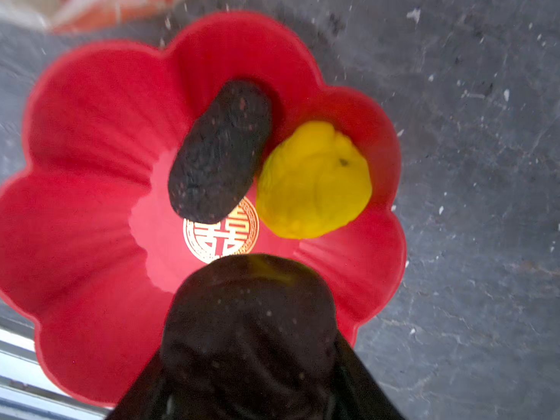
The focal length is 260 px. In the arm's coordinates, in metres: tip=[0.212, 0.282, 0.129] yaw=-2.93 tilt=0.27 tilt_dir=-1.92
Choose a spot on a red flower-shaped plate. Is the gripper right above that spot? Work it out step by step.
Red flower-shaped plate: at (85, 201)
Spot straight below the gripper: (234, 223)
Error right in the picture ~ -0.097 m
Error up in the picture ~ 0.027 m
Picture right, in the arm's axes = (cos(yaw), sin(yaw)) = (cos(-2.93), sin(-2.93)) = (-0.978, -0.210)
Picture up, in the arm's axes = (-sin(yaw), cos(yaw)) = (0.210, -0.978)
Move = error right * picture right + error up * picture up = -0.097 * (-0.978, -0.210) + 0.027 * (0.210, -0.978) = (0.101, -0.006) m
New position = tip + move = (0.212, 0.282) + (0.101, -0.006) = (0.313, 0.276) m
Distance to move = sqrt(0.101**2 + (-0.006)**2) = 0.101 m
Lined up (within 0.02 m)? 0.101 >= 0.02, so no
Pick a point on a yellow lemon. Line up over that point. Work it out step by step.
Yellow lemon: at (316, 180)
Spot straight below the gripper: (234, 223)
Error right in the picture ~ 0.040 m
Error up in the picture ~ 0.045 m
Picture right, in the arm's axes = (cos(yaw), sin(yaw)) = (cos(-2.93), sin(-2.93)) = (-0.978, -0.210)
Picture up, in the arm's axes = (-sin(yaw), cos(yaw)) = (0.210, -0.978)
Move = error right * picture right + error up * picture up = 0.040 * (-0.978, -0.210) + 0.045 * (0.210, -0.978) = (-0.030, -0.052) m
New position = tip + move = (0.212, 0.282) + (-0.030, -0.052) = (0.182, 0.230) m
Distance to move = sqrt((-0.030)**2 + (-0.052)**2) = 0.060 m
Lined up already (within 0.02 m)? 0.060 >= 0.02, so no
